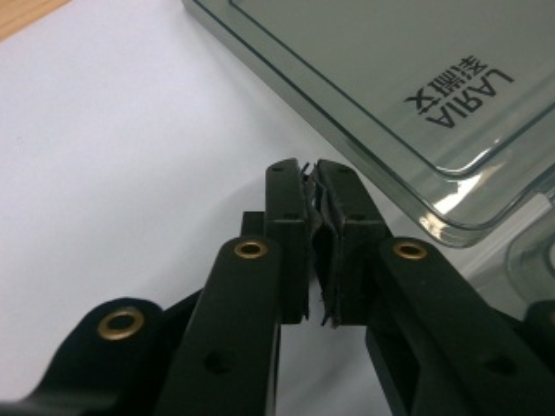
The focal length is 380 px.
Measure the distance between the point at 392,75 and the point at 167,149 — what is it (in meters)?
0.074

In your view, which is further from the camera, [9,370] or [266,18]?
[266,18]

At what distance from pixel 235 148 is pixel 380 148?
0.155 feet

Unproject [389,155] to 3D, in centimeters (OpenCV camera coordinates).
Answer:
(3.0, -1.4, 9.9)

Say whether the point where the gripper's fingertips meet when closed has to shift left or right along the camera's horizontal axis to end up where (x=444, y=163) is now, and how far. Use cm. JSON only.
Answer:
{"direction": "right", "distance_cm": 3.2}

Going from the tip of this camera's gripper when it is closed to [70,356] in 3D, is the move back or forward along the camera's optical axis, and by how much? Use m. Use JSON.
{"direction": "back", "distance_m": 0.057}

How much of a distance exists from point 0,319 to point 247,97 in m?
0.101

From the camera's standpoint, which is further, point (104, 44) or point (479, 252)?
point (104, 44)

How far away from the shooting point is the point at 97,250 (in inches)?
4.49

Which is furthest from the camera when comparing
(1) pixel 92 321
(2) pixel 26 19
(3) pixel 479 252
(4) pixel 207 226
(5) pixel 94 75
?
(2) pixel 26 19

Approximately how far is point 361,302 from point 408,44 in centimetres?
8.1

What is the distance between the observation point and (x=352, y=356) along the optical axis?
9.8cm

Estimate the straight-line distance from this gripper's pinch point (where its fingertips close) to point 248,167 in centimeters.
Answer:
2.6

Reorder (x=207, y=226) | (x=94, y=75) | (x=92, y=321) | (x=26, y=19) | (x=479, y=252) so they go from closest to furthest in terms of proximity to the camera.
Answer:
1. (x=92, y=321)
2. (x=479, y=252)
3. (x=207, y=226)
4. (x=94, y=75)
5. (x=26, y=19)

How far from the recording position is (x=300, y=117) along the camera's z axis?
124 millimetres

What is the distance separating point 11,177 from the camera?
0.125 meters

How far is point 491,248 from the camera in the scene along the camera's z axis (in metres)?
0.093

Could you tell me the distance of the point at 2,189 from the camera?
124mm

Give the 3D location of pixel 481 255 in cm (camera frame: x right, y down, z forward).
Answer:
(5.0, 1.2, 9.2)

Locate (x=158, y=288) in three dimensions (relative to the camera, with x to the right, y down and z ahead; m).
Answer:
(-0.034, 0.023, 0.108)

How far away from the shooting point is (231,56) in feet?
0.445

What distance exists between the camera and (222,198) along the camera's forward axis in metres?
0.117

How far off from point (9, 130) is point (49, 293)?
63 mm

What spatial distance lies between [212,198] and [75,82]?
0.072 meters

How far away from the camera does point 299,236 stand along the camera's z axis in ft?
0.271

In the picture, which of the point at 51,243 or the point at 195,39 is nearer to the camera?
the point at 51,243

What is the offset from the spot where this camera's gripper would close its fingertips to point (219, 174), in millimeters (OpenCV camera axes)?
(-29, -13, 8)
